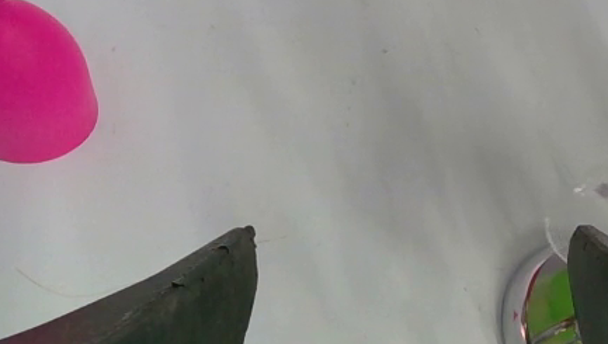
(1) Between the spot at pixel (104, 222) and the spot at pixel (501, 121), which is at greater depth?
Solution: the spot at pixel (501, 121)
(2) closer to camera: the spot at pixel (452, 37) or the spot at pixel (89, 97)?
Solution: the spot at pixel (89, 97)
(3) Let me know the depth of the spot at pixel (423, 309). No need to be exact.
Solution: 44cm
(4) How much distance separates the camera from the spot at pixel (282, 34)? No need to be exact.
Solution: 51cm
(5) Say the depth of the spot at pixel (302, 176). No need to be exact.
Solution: 46cm
